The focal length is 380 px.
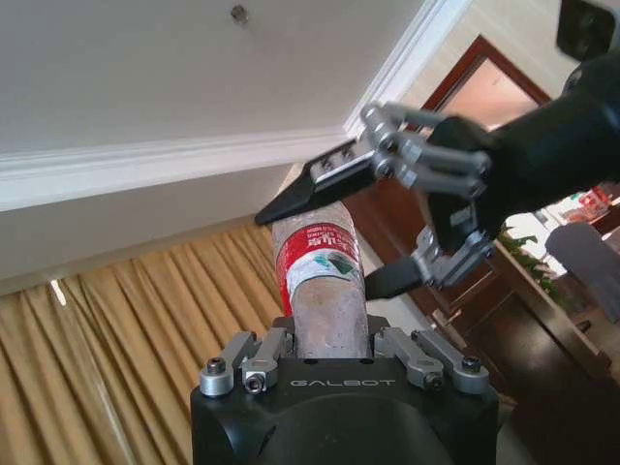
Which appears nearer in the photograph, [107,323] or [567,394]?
[567,394]

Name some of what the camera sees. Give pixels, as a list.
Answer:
- bottle (322,281)

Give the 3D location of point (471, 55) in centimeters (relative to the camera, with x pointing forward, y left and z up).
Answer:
(192.3, -80.7, 92.6)

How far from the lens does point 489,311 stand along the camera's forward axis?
1838mm

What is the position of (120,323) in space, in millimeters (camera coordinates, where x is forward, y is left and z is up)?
(1951, 983, -436)

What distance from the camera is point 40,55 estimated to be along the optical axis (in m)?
1.198

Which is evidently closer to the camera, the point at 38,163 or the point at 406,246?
the point at 38,163

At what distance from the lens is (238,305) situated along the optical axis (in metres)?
2.346

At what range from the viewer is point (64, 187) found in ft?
4.913

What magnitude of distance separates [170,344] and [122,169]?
3.014ft

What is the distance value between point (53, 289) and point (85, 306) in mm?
181

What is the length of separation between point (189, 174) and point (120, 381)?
1.023 m

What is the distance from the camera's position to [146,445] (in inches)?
64.63

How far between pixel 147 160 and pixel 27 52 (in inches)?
24.79

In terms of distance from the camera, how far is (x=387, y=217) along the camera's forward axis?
2.271 m

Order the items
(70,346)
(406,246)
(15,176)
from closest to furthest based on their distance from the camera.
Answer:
1. (15,176)
2. (70,346)
3. (406,246)

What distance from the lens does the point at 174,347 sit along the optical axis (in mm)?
1980

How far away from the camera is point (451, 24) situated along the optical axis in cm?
197.8
